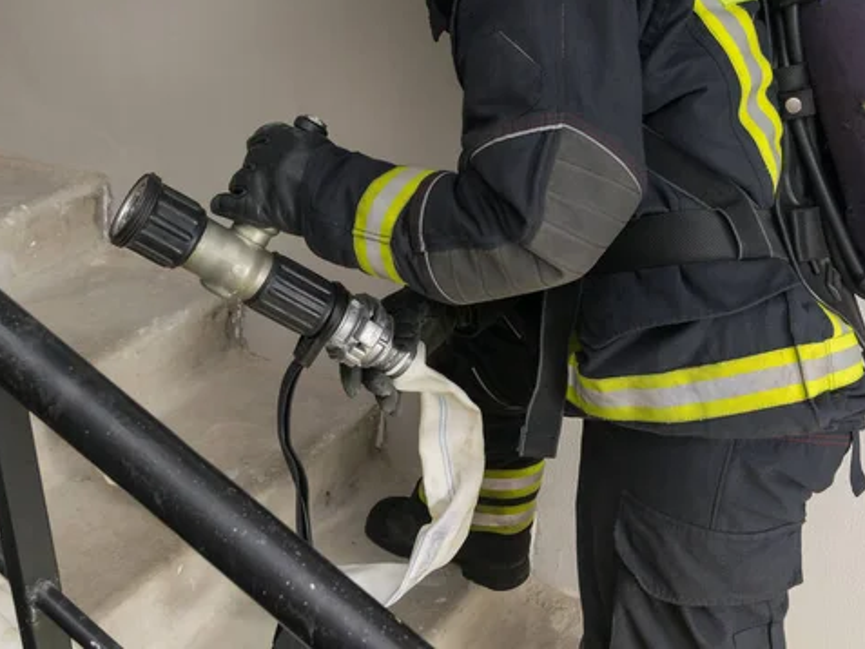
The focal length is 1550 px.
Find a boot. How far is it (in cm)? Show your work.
Position in the image: (481, 544)
Opposite edges: (367, 521), (530, 542)
Span in pixels = sqrt((530 - 367)**2 + (542 - 521)**2) = 164 px
Physical span ~ 24.5 cm
Depth = focal length * physical span / span in pixels = 1550 * 24.5 / 164 = 231.6 cm
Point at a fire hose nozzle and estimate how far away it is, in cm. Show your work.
Position in the image: (254, 276)
Opposite edges: (124, 200), (410, 359)
Span in pixels = sqrt((410 - 124)**2 + (359 - 200)**2) = 327 px
Physical span ~ 35.5 cm
Depth = focal length * physical span / span in pixels = 1550 * 35.5 / 327 = 168.3 cm
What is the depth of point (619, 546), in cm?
181.2
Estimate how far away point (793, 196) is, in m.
1.725
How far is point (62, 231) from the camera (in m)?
2.525
